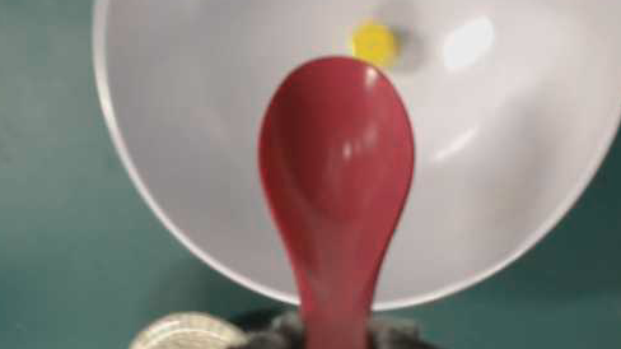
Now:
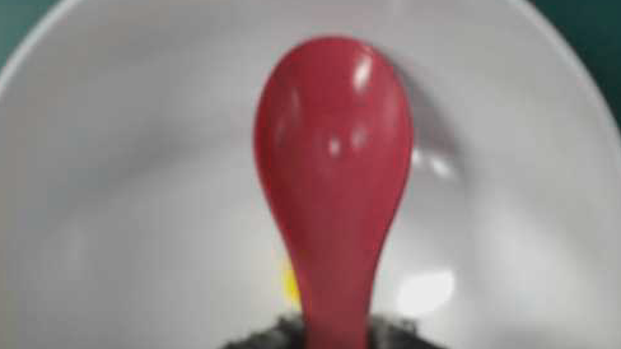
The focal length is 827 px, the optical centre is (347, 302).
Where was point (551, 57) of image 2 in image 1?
out of view
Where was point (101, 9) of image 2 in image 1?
out of view
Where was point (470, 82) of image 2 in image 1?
out of view
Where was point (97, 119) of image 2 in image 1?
out of view
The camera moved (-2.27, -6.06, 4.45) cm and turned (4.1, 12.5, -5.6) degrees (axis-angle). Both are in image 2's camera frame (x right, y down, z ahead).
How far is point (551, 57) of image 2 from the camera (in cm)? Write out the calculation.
Same point in image 1: out of view, so can't triangulate
Estimated depth ≈ 17.5 cm
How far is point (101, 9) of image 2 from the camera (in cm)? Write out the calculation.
Same point in image 1: out of view, so can't triangulate
Estimated depth ≈ 18.1 cm
